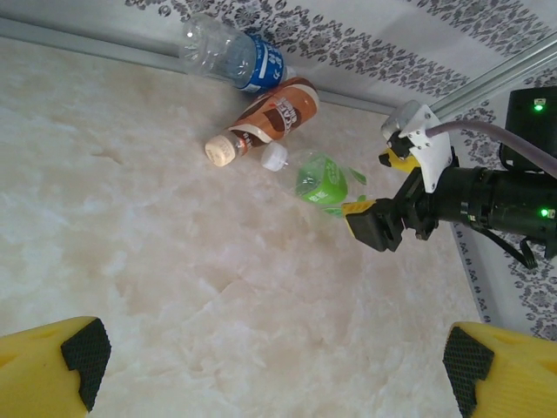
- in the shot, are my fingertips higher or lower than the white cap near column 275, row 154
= lower
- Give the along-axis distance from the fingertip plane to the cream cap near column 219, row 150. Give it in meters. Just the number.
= 0.293
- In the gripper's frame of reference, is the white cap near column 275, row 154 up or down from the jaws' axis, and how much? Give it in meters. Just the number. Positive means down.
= 0.043
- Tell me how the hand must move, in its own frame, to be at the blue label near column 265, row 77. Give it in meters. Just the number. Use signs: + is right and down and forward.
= [-0.012, -0.035, 0.383]
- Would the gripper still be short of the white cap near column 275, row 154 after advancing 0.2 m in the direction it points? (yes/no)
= yes
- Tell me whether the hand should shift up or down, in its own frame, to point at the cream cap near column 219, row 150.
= down
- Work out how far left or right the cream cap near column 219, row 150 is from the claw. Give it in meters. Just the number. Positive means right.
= -0.060
